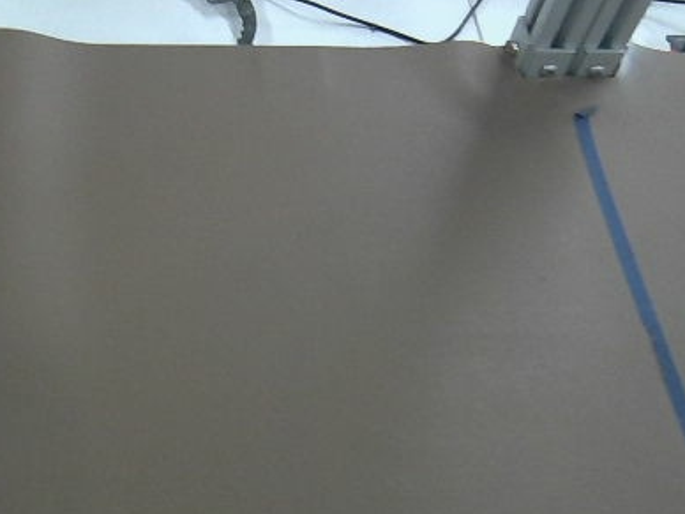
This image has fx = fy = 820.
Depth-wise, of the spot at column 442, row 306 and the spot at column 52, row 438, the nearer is the spot at column 52, row 438.
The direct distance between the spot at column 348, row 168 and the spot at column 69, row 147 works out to 16.0 cm.
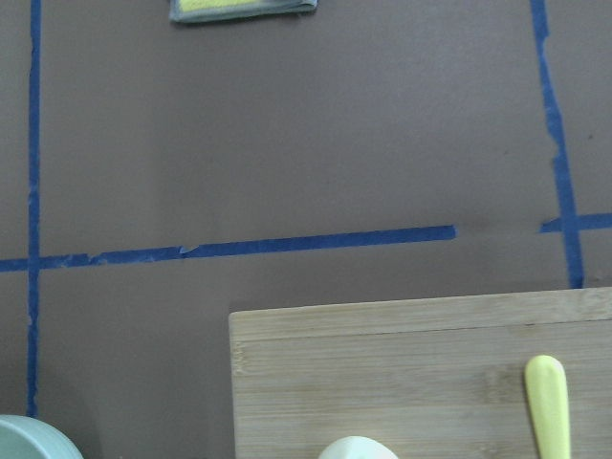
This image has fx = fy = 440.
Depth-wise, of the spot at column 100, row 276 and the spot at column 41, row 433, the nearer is the spot at column 41, row 433.
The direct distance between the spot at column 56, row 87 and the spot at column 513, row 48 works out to 36.0 cm.
